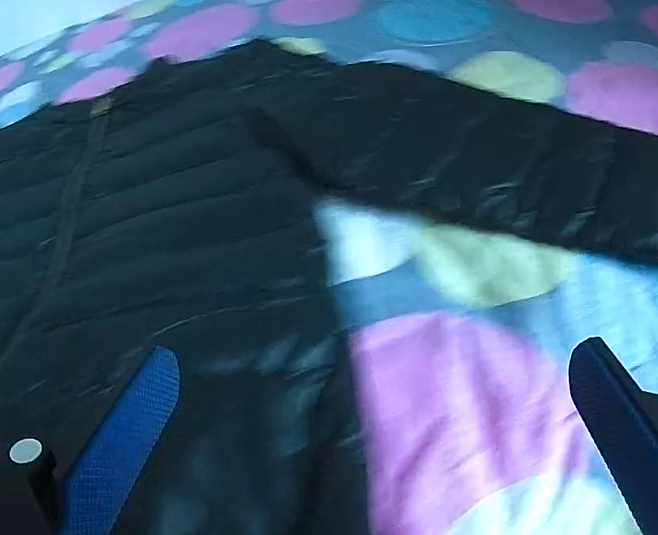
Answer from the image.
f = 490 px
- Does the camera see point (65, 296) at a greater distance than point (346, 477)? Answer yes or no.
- yes
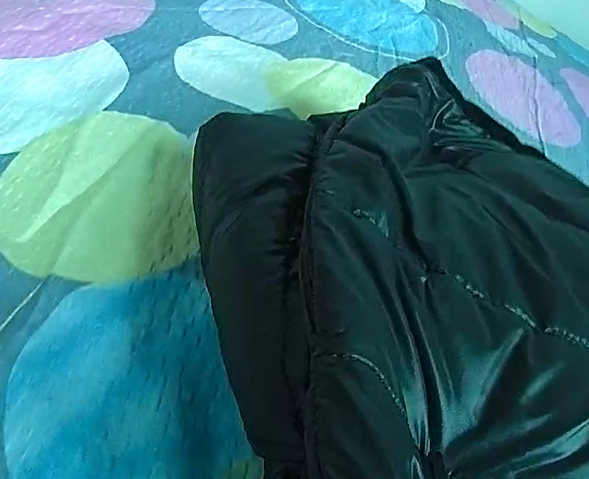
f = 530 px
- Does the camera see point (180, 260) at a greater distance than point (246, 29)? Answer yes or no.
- no
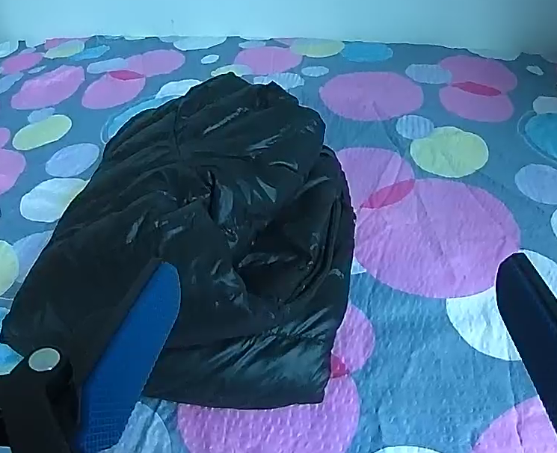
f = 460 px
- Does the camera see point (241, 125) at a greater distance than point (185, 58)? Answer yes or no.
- no
